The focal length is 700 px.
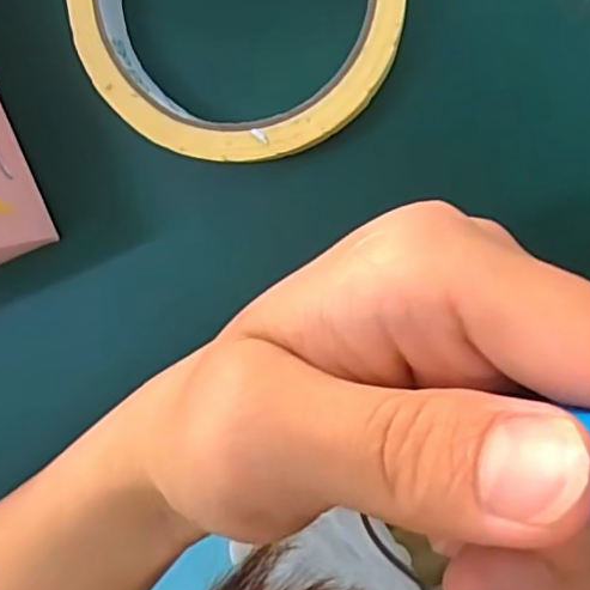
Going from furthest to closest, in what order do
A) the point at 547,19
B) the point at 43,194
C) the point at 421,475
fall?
the point at 43,194 > the point at 547,19 > the point at 421,475

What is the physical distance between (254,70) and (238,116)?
15mm

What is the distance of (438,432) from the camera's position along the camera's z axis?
0.316 ft

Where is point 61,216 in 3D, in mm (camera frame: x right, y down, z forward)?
(-73, -25, 224)

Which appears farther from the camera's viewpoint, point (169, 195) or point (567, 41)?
point (169, 195)

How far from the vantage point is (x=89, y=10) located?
19.4cm

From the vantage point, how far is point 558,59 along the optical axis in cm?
19.5

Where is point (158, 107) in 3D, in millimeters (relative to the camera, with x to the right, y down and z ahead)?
(-38, -53, 195)

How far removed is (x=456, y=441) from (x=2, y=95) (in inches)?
7.30

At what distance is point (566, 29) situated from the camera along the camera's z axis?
0.19m

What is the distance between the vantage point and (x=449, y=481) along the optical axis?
9.4 centimetres

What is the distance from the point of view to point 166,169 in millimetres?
222

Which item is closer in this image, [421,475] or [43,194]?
[421,475]

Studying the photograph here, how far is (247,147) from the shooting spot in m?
0.19

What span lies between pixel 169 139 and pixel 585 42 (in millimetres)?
121

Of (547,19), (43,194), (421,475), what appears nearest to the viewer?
(421,475)

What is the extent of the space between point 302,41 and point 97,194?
3.16 inches

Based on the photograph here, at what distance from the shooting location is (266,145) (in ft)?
0.63

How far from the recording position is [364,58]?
0.18 meters

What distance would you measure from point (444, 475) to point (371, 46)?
12.7 centimetres

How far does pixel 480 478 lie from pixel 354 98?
122 mm

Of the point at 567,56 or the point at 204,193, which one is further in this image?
the point at 204,193

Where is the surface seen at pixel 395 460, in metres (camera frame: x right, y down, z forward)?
(0.014, 0.022, 0.097)
